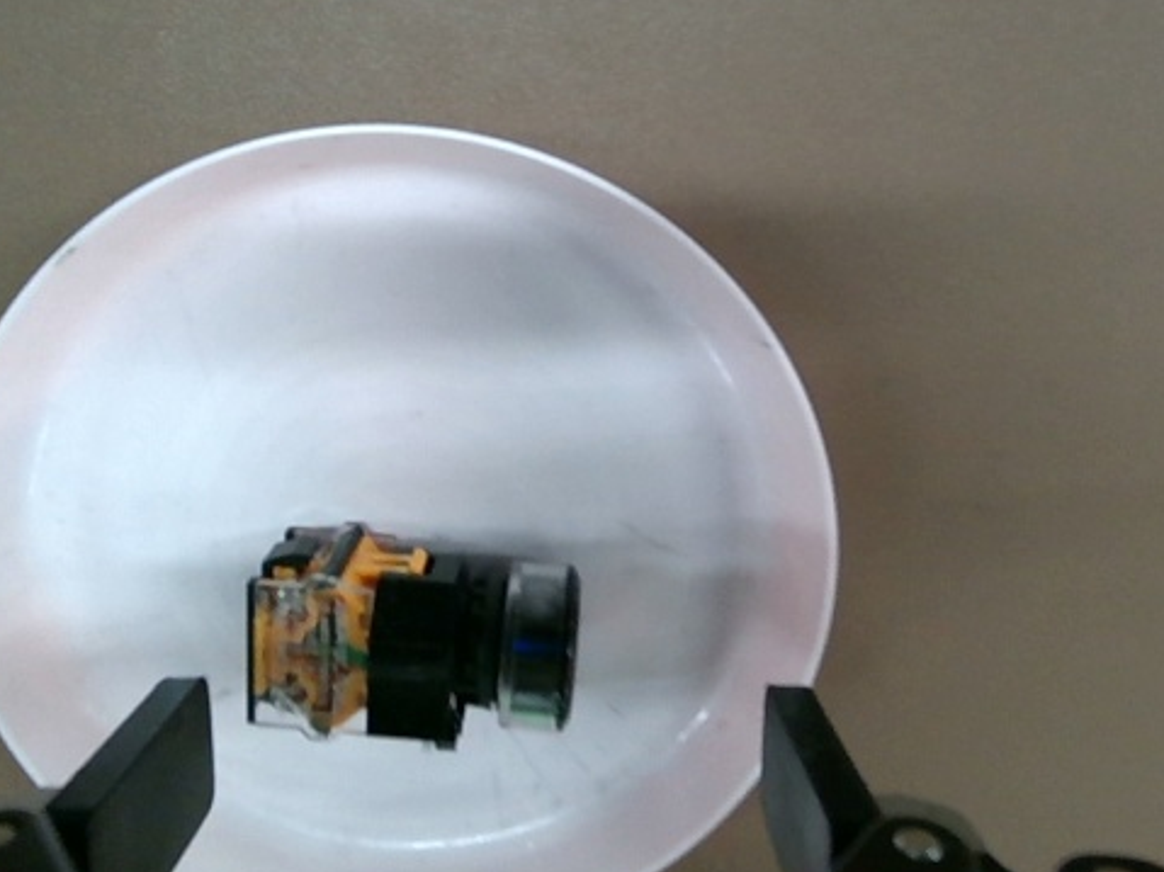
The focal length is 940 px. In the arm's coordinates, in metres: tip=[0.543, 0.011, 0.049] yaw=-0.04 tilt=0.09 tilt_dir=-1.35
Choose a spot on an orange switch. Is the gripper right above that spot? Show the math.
Orange switch: pixel (402, 635)
Going straight down, the gripper lands at: (499, 638)
Offset right in the image ≈ -0.019 m
Offset up in the image ≈ 0.002 m
Image right, in the arm's axes = (cos(yaw), sin(yaw)) = (cos(-0.04), sin(-0.04)) = (0.999, -0.040)
Image up, in the arm's axes = (-sin(yaw), cos(yaw)) = (0.040, 0.999)
Move = offset right × image right + offset up × image up = -0.019 × (0.999, -0.040) + 0.002 × (0.040, 0.999) = (-0.019, 0.003) m
New position = tip + move = (0.543, 0.011) + (-0.019, 0.003) = (0.524, 0.014) m
Distance to move = √((-0.019)² + 0.003²) = 0.019 m
Lined up (within 0.02 m)? 0.019 < 0.02, so yes
